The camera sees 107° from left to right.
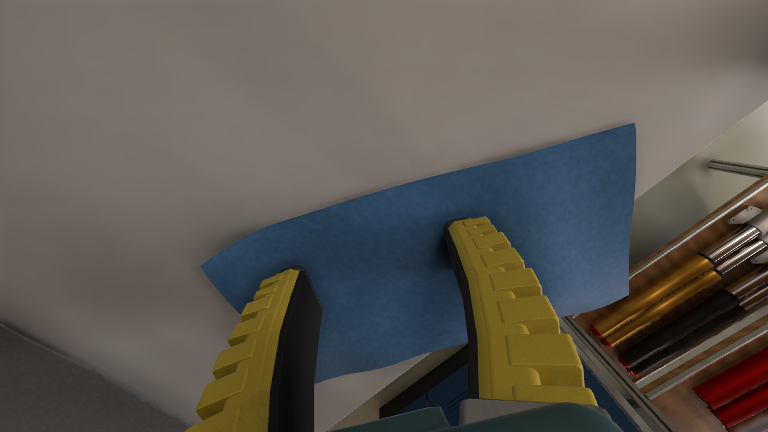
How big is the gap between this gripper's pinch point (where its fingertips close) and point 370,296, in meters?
0.019

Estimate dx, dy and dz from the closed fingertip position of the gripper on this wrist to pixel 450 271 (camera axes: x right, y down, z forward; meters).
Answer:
(0.035, 0.001, 0.008)

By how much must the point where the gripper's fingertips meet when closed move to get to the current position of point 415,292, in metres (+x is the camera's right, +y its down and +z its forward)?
(0.018, 0.012, 0.012)

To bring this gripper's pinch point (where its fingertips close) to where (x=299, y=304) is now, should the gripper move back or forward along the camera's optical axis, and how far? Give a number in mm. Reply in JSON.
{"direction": "back", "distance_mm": 21}

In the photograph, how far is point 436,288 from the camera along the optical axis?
0.149 metres

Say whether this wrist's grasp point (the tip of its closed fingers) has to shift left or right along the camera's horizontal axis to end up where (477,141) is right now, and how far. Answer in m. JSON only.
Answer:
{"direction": "right", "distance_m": 0.042}

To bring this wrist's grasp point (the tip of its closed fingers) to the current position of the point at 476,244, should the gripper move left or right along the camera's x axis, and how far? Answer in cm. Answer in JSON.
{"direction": "right", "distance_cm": 3.6}

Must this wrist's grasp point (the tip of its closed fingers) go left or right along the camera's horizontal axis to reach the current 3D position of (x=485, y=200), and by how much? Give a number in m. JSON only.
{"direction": "right", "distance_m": 0.048}

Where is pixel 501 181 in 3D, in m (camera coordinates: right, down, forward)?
(0.052, -0.015, 0.129)

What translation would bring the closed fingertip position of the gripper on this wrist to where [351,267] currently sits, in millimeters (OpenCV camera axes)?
(-14, -2, 4)

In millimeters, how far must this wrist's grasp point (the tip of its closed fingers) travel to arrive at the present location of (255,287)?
61

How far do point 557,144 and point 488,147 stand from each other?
30 millimetres

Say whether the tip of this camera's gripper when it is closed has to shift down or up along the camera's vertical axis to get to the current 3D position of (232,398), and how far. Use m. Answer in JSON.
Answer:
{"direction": "down", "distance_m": 0.020}

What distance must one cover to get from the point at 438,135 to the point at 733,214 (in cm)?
139.9

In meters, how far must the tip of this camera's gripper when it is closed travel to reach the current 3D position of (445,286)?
0.036

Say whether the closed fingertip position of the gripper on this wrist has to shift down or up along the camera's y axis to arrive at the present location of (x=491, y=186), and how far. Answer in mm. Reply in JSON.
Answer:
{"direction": "up", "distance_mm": 40}

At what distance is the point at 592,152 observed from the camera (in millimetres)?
127

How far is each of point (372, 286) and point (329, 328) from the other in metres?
0.034

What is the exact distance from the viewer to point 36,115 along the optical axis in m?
0.118

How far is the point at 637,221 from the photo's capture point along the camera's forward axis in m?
1.180
